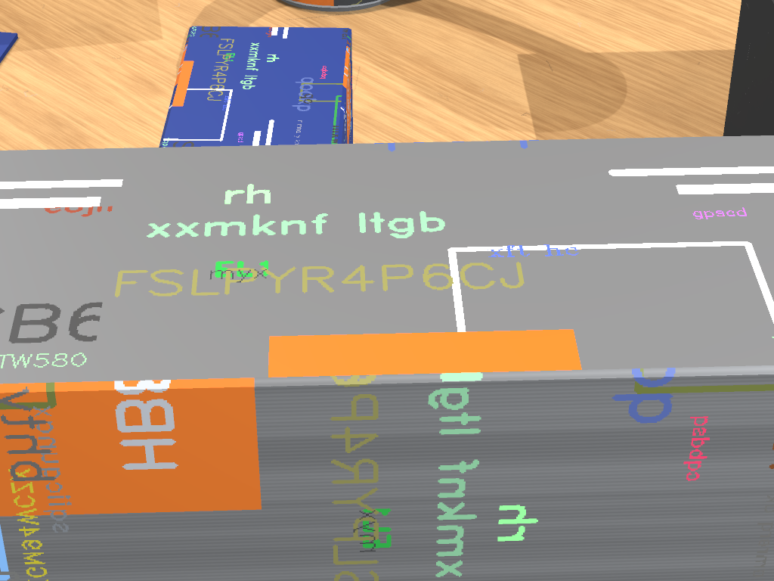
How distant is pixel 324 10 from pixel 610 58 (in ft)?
0.439

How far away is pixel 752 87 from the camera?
58.5 cm

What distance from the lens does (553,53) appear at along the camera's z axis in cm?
73.9

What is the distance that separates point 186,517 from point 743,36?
0.422 m

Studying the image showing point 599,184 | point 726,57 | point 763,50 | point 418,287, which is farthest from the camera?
point 726,57

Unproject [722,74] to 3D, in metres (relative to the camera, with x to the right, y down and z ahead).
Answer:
(0.144, -0.093, 0.724)

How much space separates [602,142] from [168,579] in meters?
0.091

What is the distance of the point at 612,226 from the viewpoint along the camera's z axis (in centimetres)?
23.6

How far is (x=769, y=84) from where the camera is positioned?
56.3cm

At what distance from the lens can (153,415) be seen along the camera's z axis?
21.0 centimetres

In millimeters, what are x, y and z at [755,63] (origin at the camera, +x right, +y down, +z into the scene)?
(127, -78, 580)

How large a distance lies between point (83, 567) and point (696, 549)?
8.3 cm

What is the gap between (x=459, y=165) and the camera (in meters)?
0.249

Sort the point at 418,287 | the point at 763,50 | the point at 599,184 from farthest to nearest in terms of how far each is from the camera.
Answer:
the point at 763,50
the point at 599,184
the point at 418,287

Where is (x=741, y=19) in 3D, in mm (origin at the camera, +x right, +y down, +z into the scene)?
(126, -96, 598)

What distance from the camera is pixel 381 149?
0.828 ft

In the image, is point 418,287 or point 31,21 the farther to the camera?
point 31,21

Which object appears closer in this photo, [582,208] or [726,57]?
[582,208]

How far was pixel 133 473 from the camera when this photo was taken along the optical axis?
0.708 feet

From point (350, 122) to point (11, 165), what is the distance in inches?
6.38

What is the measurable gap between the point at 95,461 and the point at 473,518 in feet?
0.164

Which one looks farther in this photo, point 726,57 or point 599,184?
point 726,57

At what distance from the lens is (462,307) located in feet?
0.723
